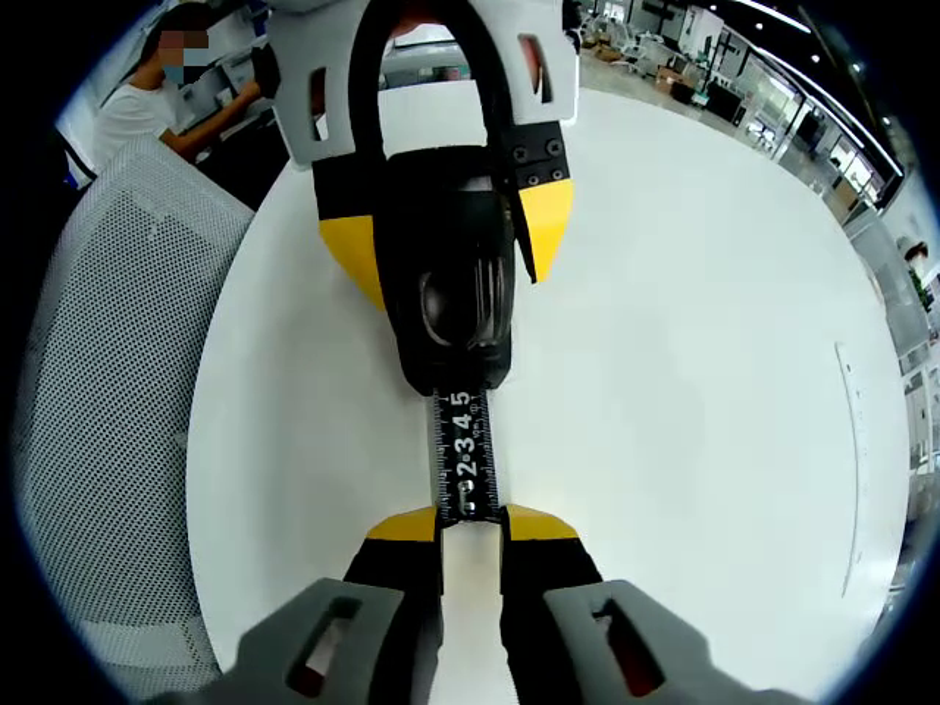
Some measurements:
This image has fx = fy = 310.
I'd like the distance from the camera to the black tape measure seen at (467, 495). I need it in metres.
about 0.112m

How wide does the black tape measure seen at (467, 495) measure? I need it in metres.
about 0.022m

